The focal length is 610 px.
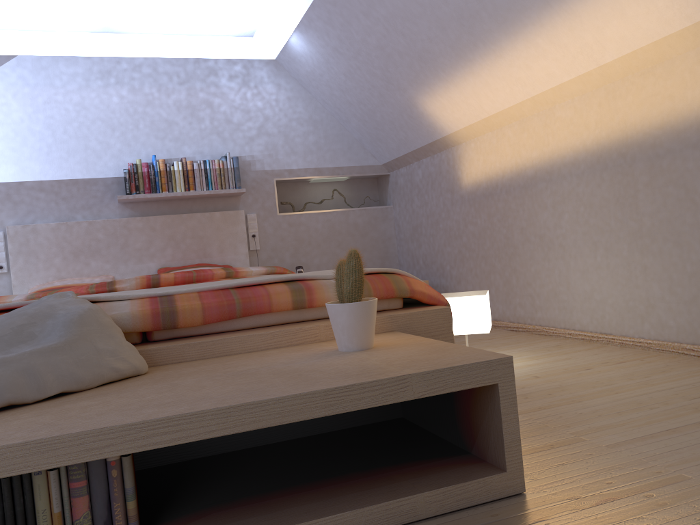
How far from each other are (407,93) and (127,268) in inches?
92.5

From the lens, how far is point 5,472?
39.5 inches

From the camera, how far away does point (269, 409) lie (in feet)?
3.78

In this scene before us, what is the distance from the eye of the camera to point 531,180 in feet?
11.3

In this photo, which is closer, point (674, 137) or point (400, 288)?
point (400, 288)

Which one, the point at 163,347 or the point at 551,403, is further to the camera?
the point at 551,403

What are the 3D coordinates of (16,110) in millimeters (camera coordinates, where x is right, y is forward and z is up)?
(-2362, 4296, 1078)

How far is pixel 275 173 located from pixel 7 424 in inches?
154

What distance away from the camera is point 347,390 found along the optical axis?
1204 millimetres

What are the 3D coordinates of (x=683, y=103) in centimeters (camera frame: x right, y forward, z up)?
(136, 247, 65)

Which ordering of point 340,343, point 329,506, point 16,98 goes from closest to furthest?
1. point 329,506
2. point 340,343
3. point 16,98

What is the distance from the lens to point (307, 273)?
7.99 feet

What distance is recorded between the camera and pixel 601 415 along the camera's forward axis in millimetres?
1851

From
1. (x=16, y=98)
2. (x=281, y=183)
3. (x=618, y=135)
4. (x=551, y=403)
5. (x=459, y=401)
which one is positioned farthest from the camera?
(x=281, y=183)

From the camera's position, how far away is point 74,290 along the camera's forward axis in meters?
3.39

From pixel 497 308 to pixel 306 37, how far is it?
7.60 feet

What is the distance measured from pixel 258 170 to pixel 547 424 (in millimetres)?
3552

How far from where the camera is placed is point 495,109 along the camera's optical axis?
11.6 ft

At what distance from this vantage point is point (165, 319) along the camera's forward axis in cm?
178

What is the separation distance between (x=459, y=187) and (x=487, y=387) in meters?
2.97

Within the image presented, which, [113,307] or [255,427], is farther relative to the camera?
[113,307]

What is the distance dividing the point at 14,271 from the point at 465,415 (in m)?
3.76

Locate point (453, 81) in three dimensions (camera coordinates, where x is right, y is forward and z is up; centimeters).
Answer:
(61, 359, 108)
